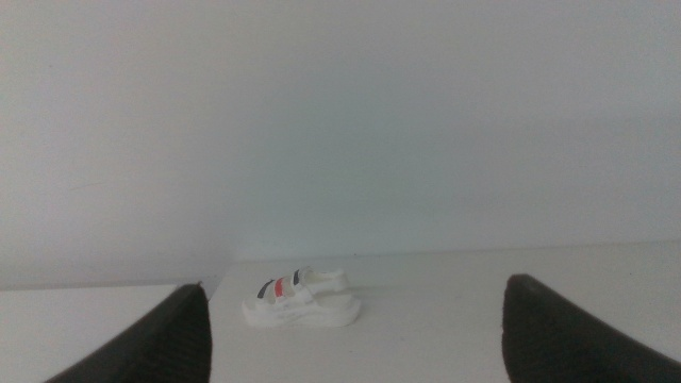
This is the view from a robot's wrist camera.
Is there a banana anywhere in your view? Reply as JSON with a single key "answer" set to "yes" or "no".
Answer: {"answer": "no"}
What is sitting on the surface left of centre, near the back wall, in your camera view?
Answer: white striped footwear
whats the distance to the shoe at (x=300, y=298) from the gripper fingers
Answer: 39.3 cm.
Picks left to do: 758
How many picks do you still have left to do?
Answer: 758 picks
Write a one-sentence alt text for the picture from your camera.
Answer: White footwear with dark and red stripes rests on a pale surface against a plain wall, with two dark gripper fingers in the foreground.
